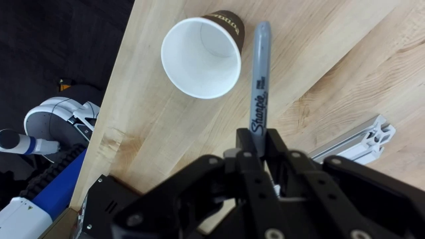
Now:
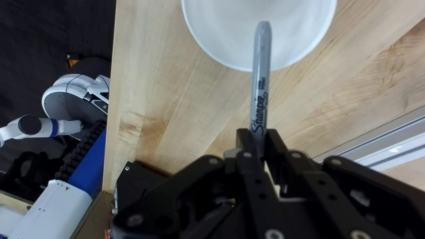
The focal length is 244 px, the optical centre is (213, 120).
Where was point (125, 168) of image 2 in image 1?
[97, 180]
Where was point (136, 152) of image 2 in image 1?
[111, 167]
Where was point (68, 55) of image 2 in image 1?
[61, 80]
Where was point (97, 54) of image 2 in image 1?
[89, 83]
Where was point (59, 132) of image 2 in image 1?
[34, 151]
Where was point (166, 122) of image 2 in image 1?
[142, 140]
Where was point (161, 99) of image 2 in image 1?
[141, 119]
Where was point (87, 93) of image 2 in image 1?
[72, 116]
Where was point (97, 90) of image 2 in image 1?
[82, 115]
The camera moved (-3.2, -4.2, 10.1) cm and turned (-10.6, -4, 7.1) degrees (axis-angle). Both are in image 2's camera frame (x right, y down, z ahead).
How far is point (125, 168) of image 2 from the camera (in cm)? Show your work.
Match in image 1: (97, 180)
Lens distortion: small
With the camera's turn undone = (97, 180) rotated by (10.6, 4, -7.1) degrees = (126, 145)
Shift in y = 145 - 168 = -23 px
Pixels from centre = 145 - 120 = 25 px
Depth = (focal length * move down - pixels from centre * move ahead) / shift = (244 * (-4.2) - 25 * 10.1) / (-23) = (-1024.8 - 252.5) / (-23) = -1277.3 / (-23) = 55.5 cm
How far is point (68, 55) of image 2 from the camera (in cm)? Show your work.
Match in image 1: (61, 80)
Lens distortion: small
With the camera's turn undone = (61, 80) rotated by (10.6, 4, -7.1) degrees = (72, 53)
Shift in x = 72 - 68 = 4 px, too small to triangulate
Depth by eye ≈ 171.9 cm
